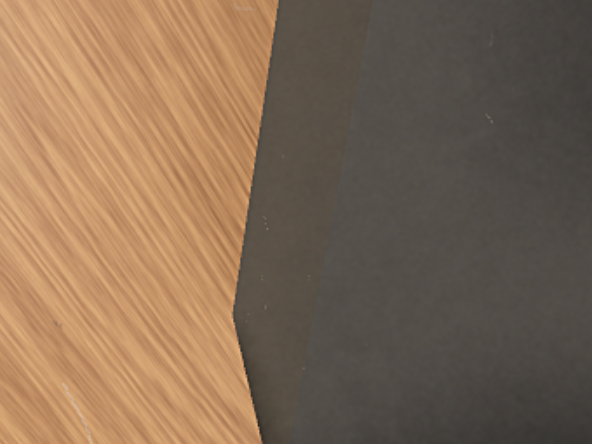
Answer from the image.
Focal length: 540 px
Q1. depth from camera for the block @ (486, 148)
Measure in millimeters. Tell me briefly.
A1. From where the picture was taken, the block @ (486, 148) is about 72 mm away.

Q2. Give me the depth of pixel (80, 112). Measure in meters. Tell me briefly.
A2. From the lens, pixel (80, 112) is about 0.124 m away.

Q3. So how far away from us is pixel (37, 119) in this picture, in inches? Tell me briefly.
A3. Seen from the camera, pixel (37, 119) lies at a depth of 4.8 in.

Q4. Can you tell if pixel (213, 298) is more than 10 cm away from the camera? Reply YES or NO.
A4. YES

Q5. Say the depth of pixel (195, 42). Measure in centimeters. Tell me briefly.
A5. Pixel (195, 42) appears at a camera distance of 12.6 cm.

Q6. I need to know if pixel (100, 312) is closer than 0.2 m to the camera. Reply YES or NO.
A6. YES

